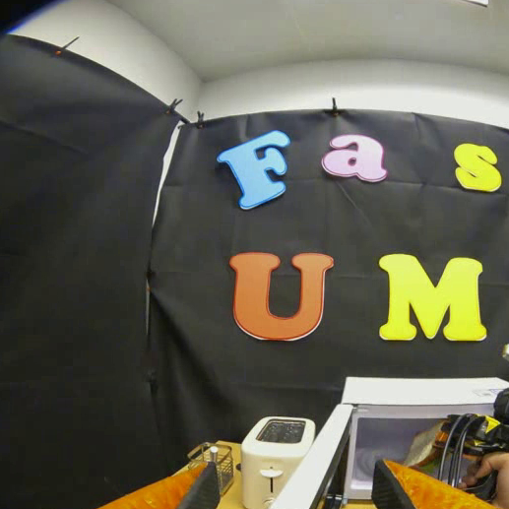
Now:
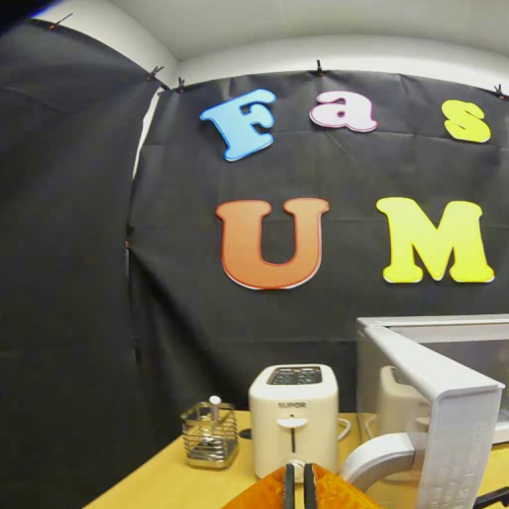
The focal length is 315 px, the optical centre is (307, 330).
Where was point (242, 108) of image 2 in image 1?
[257, 152]
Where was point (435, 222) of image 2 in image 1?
[434, 281]
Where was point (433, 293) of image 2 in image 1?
[425, 351]
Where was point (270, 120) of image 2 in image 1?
[283, 166]
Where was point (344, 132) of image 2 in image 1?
[354, 182]
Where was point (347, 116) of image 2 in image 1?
[358, 164]
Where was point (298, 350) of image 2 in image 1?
[299, 395]
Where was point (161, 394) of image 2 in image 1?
[174, 424]
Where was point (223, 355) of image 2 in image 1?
[232, 396]
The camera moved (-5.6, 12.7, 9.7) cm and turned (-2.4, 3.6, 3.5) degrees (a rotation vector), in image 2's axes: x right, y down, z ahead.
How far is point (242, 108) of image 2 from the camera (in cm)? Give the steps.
In image 1: (257, 152)
Lens distortion: too large to triangulate
Estimated depth ~ 85.9 cm
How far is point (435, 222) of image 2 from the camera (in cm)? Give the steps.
In image 1: (434, 281)
Lens distortion: too large to triangulate
Estimated depth ~ 85.0 cm
